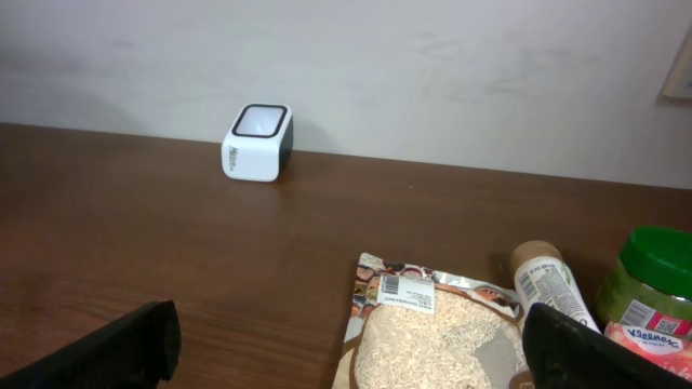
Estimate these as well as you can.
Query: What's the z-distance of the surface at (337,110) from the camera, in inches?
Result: Roughly 23.8 inches from the viewpoint.
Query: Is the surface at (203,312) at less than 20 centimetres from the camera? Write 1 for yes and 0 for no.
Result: 0
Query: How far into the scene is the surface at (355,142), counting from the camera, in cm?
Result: About 62.6 centimetres from the camera.
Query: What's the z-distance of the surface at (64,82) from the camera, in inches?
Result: About 27.0 inches.
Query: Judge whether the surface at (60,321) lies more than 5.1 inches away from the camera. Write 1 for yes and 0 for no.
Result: 1
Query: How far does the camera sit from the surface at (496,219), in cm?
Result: Close to 45.9 centimetres.
